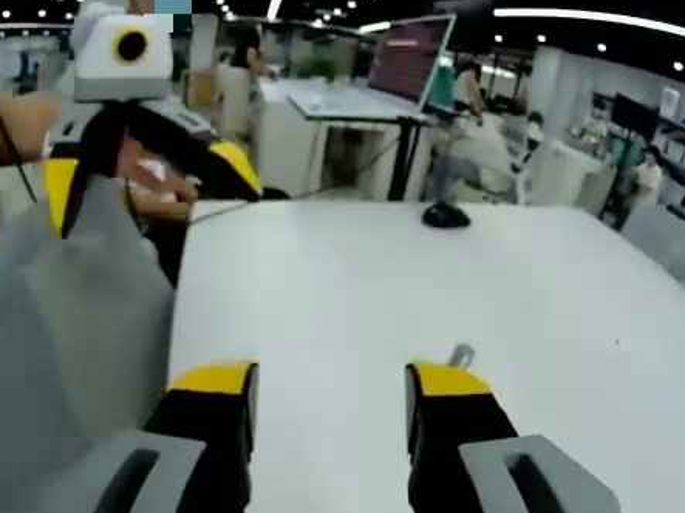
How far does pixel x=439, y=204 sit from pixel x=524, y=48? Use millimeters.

4428mm

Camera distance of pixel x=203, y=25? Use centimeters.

356.8cm

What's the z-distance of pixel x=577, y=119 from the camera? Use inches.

105.7in

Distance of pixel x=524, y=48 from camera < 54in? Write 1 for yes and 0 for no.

0

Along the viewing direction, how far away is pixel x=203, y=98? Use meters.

4.293m

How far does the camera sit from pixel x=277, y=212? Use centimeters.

56.4cm

